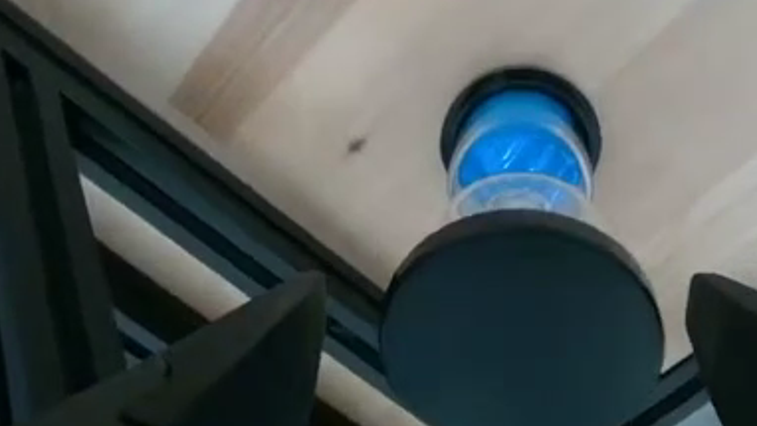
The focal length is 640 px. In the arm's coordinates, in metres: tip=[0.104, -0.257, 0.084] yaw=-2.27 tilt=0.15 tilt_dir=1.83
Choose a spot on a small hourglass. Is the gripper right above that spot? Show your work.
Small hourglass: pixel (520, 163)
Spot straight below the gripper: (504, 295)
Gap right in the picture: about 0.003 m
Gap up in the picture: about -0.002 m
Picture right, in the arm's axes = (cos(yaw), sin(yaw)) = (cos(-2.27), sin(-2.27)) = (-0.644, -0.765)
Picture up, in the arm's axes = (-sin(yaw), cos(yaw)) = (0.765, -0.644)
Move = gap right * picture right + gap up * picture up = 0.003 * (-0.644, -0.765) + (-0.002) * (0.765, -0.644) = (-0.003, -0.001) m
Target = tip + move = (0.104, -0.257) + (-0.003, -0.001) = (0.101, -0.258) m
Distance to move = sqrt((-0.003)^2 + (-0.001)^2) = 0.003 m
Lined up (within 0.02 m)? 0.003 < 0.02, so yes
